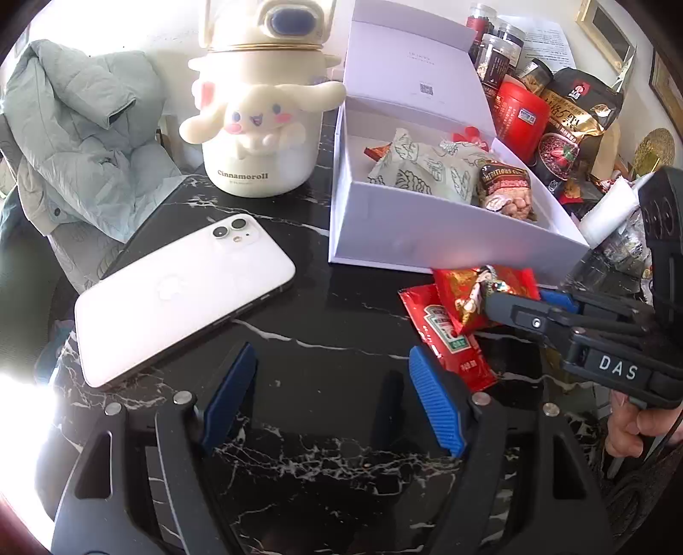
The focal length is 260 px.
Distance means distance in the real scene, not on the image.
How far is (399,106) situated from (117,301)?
0.34m

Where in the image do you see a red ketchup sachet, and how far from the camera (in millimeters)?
(448, 337), 134 millimeters

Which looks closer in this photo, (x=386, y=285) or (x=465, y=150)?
(x=386, y=285)

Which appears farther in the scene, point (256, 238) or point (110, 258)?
point (110, 258)

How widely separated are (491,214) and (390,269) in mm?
74

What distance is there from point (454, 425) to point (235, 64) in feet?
0.66

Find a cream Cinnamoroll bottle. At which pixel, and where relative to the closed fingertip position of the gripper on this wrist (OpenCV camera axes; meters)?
(261,128), offset (-0.041, -0.117, -0.002)

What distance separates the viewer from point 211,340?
12.4 cm

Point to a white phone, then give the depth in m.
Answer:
[179,295], 0.129 m

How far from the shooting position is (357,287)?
159 mm

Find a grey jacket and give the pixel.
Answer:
(81, 137)

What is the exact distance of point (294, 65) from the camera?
0.12 metres

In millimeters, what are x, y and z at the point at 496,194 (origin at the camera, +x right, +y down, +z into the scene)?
(136, -66, 181)

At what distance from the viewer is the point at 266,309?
14.1 centimetres

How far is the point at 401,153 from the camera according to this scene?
17.6 cm

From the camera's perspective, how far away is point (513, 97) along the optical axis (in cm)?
27.1

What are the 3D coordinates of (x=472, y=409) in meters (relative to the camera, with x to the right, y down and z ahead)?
(0.045, 0.044, 0.069)

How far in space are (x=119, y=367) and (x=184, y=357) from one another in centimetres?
3.9

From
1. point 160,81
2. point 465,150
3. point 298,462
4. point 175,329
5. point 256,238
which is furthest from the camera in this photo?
point 160,81

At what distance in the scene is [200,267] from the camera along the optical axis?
0.466 ft

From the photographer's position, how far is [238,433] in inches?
3.83
